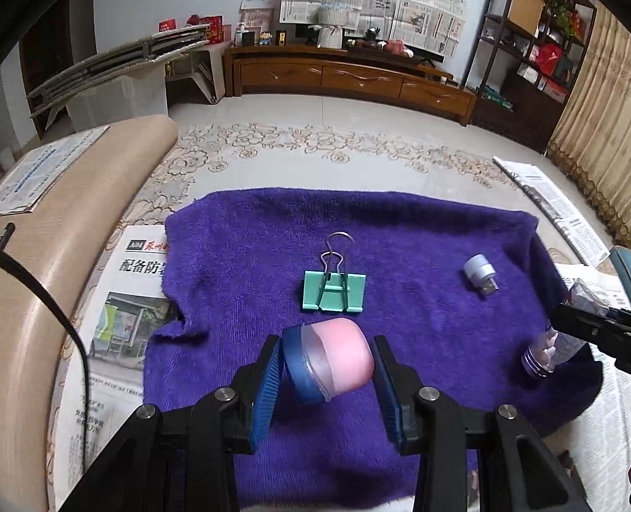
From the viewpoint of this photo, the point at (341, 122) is 140 centimetres away.
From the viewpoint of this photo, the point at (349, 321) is 12 centimetres away.
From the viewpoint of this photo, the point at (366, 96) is 167 centimetres away.
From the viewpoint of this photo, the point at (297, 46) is 139 centimetres away.
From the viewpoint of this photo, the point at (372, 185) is 29 centimetres away.
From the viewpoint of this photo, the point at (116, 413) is 12 centimetres away.
